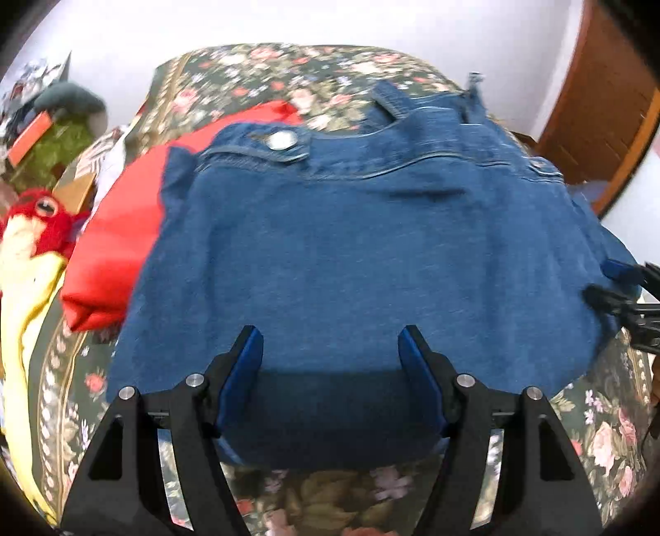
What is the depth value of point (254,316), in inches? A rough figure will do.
Roughly 5 inches.
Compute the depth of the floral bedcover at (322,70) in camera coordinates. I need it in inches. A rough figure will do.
Roughly 13 inches.
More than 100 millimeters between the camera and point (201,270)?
Yes.
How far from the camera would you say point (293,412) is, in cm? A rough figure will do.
Roughly 11 centimeters.
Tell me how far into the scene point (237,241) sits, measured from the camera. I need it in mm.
Roughly 139 millimeters.
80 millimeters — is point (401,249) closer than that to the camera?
No.
